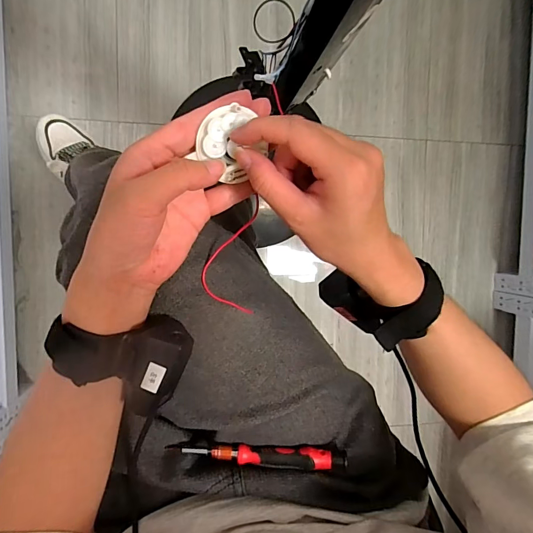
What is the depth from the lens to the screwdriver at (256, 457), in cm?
33.7
